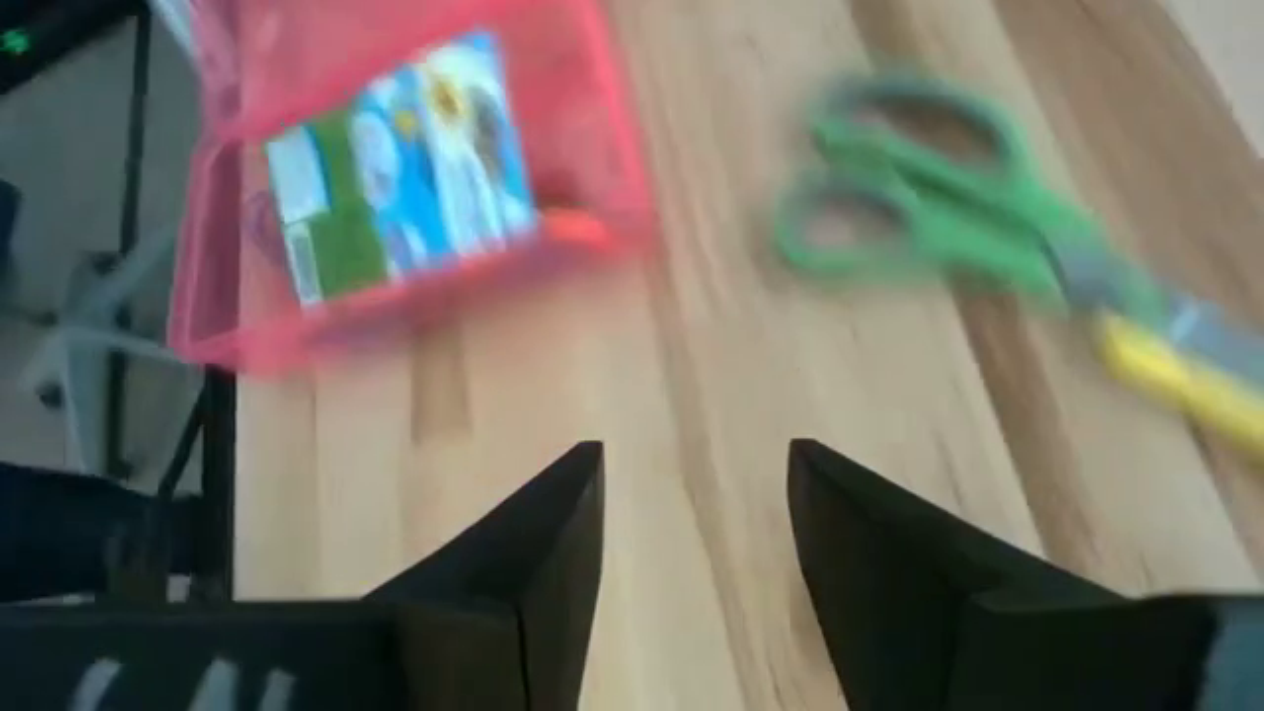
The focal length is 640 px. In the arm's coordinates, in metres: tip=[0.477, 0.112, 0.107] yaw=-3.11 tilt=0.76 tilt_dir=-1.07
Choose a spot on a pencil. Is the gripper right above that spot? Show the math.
Pencil: pixel (1182, 380)
Where the gripper would land: (809, 507)
Gap right in the image ≈ 0.104 m
Gap up in the image ≈ 0.031 m
Image right, in the arm's axes = (cos(yaw), sin(yaw)) = (cos(-3.11), sin(-3.11)) = (-1.000, -0.032)
Image up, in the arm's axes = (-sin(yaw), cos(yaw)) = (0.032, -1.000)
Move = gap right × image right + gap up × image up = 0.104 × (-1.000, -0.032) + 0.031 × (0.032, -1.000) = (-0.103, -0.034) m
Target = tip + move = (0.477, 0.112) + (-0.103, -0.034) = (0.374, 0.078) m
Distance to move = √((-0.103)² + (-0.034)²) = 0.108 m
Lined up (within 0.02 m)? 0.108 ≥ 0.02, so no
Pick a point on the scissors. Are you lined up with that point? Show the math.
Scissors: pixel (925, 182)
Where the gripper would land: (809, 507)
Gap right in the image ≈ 0.046 m
Gap up in the image ≈ 0.102 m
Image right, in the arm's axes = (cos(yaw), sin(yaw)) = (cos(-3.11), sin(-3.11)) = (-1.000, -0.032)
Image up, in the arm's axes = (-sin(yaw), cos(yaw)) = (0.032, -1.000)
Move = gap right × image right + gap up × image up = 0.046 × (-1.000, -0.032) + 0.102 × (0.032, -1.000) = (-0.043, -0.103) m
Target = tip + move = (0.477, 0.112) + (-0.043, -0.103) = (0.434, 0.009) m
Distance to move = √((-0.043)² + (-0.103)²) = 0.112 m
Lined up (within 0.02 m)? 0.112 ≥ 0.02, so no
